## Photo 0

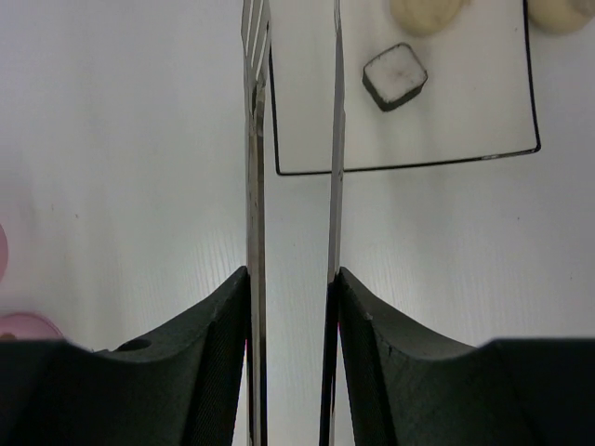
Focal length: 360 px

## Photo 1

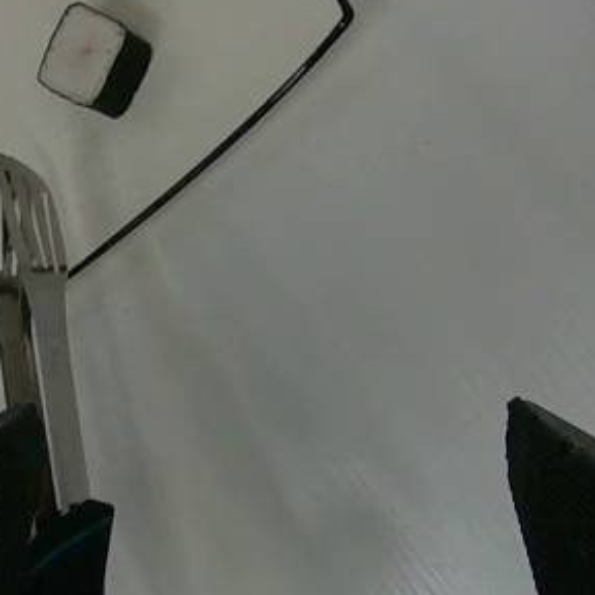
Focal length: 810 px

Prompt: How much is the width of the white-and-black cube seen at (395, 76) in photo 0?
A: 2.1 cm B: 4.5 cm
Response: B

